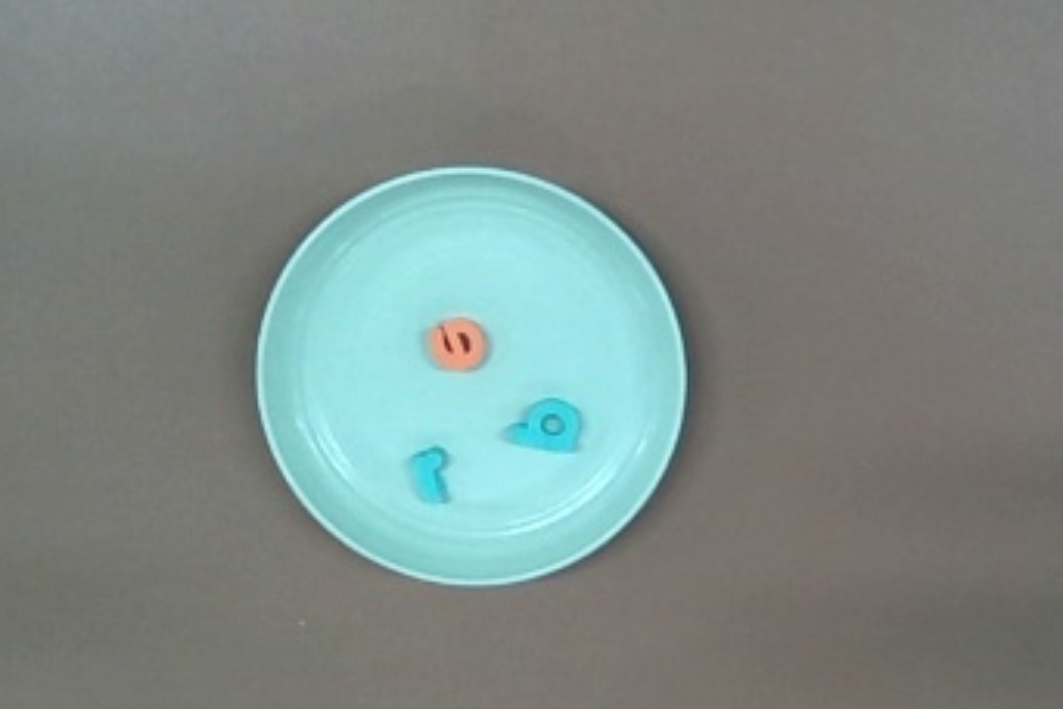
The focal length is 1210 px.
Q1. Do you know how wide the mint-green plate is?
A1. 19.8 cm

